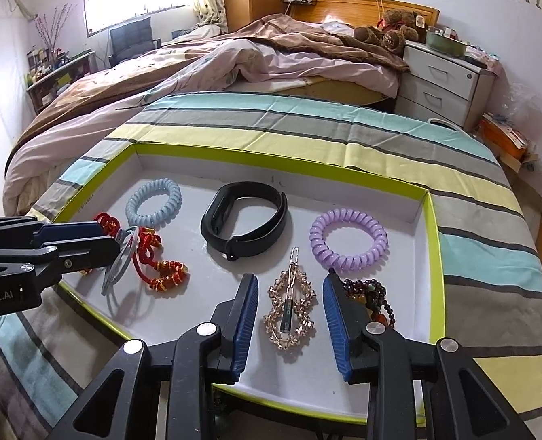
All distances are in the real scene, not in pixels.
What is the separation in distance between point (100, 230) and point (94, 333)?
0.249 ft

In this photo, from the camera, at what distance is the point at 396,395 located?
46 mm

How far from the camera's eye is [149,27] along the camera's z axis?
5.658 ft

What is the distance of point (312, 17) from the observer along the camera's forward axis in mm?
1622

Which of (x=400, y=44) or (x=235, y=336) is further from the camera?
(x=400, y=44)

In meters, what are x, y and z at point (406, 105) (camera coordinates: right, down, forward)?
(0.674, -0.583, 1.027)

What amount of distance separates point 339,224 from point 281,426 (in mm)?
138

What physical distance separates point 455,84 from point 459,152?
2.933 feet

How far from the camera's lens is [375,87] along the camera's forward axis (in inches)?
36.27

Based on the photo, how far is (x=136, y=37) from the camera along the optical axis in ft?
5.648

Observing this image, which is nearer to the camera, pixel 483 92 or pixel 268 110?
pixel 268 110

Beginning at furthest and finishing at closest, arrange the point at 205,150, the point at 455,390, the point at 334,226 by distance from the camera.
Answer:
the point at 205,150 → the point at 334,226 → the point at 455,390

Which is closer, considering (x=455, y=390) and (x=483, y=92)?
(x=455, y=390)

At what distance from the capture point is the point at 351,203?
0.183 m

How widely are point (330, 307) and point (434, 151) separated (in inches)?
10.02

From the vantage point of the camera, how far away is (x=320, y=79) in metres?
0.833

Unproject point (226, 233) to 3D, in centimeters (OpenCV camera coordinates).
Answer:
(-3.2, 1.0, 17.6)

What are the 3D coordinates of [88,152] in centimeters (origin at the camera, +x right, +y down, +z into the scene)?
(-27.9, -10.1, 29.3)

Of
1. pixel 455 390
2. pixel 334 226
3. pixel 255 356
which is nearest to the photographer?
pixel 455 390

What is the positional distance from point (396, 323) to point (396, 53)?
1.287 m

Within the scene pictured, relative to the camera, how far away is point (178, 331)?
12.9 cm

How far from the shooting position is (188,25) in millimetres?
2033

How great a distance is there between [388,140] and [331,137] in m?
0.070
